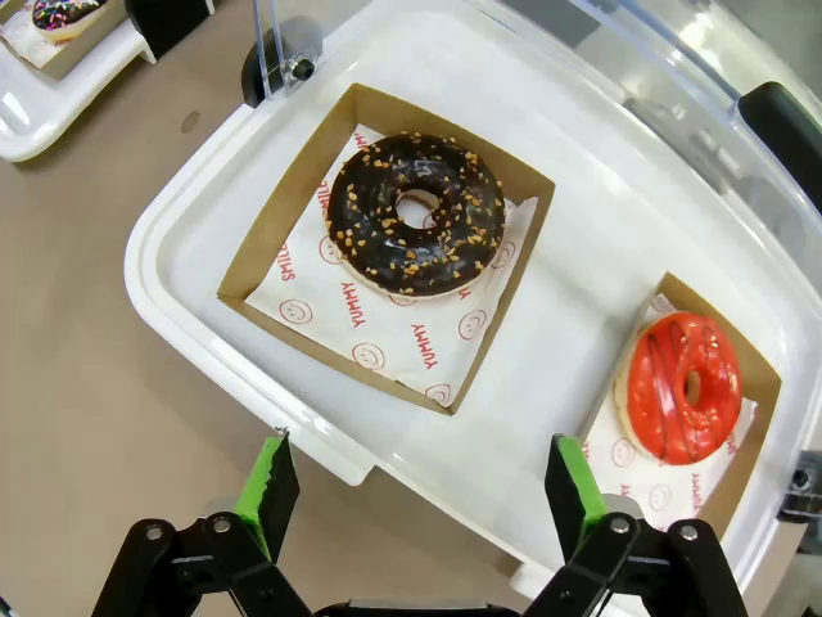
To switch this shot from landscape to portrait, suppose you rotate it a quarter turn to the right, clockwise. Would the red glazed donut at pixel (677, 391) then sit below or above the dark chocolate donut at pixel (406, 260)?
below
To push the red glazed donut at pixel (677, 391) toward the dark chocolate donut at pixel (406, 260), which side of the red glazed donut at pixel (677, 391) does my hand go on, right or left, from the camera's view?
right
